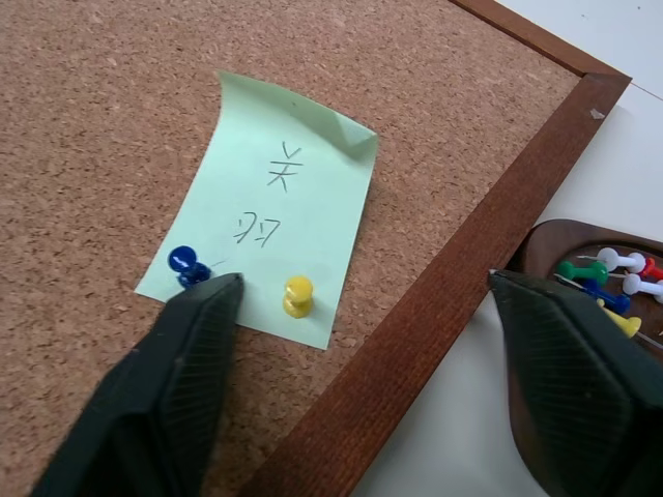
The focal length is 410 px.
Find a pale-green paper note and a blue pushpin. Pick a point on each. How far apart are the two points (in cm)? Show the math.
Pale-green paper note: at (275, 192), depth ≈ 12.5 cm
Blue pushpin: at (186, 265), depth ≈ 9.9 cm
Offset across the image ≈ 2.8 cm
Depth offset = 12.5 − 9.9 = 2.6 cm
Straight-line distance = √(offset across the image² + depth offset²) = √(2.8² + 2.6²) = 3.8 cm
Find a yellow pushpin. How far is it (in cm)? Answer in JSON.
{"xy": [298, 296], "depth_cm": 9.9}
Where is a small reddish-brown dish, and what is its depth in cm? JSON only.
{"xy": [607, 285], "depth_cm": 13.1}
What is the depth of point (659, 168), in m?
0.18
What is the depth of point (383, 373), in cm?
10.1
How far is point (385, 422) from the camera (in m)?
0.10
